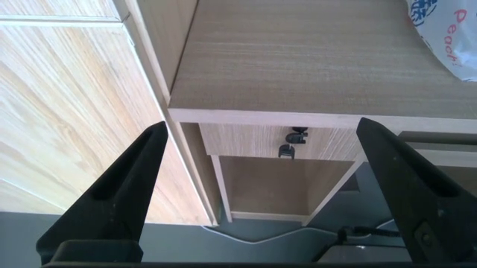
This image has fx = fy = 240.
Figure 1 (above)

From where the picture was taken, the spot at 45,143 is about 366 millimetres away.
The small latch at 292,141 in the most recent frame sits 318 millimetres from the camera.
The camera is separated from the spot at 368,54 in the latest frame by 329 millimetres.
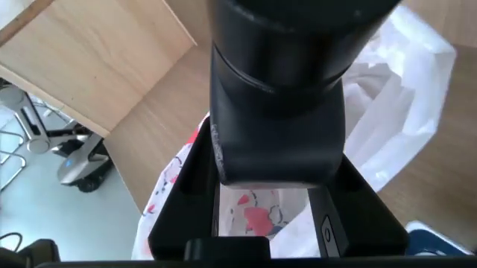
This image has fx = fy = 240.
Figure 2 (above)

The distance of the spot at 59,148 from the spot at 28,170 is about 884 millimetres.
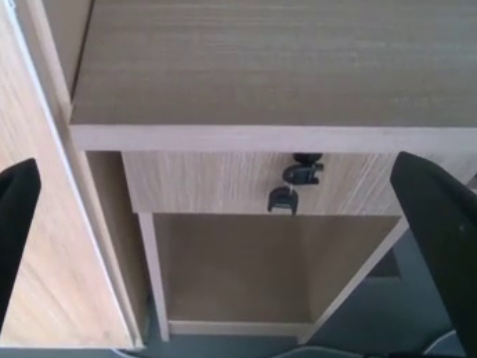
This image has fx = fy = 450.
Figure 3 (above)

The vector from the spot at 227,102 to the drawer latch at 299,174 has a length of 74 millimetres.
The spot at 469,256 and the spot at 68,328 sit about 622 millimetres from each other.
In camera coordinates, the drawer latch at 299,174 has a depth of 331 millimetres.
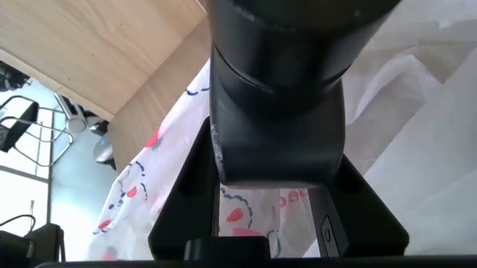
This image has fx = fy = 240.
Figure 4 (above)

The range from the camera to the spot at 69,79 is 477 millimetres.
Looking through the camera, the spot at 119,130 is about 491 millimetres away.
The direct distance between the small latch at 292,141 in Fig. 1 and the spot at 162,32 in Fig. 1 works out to 200 millimetres.
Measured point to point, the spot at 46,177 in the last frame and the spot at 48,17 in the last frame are 2454 millimetres apart.
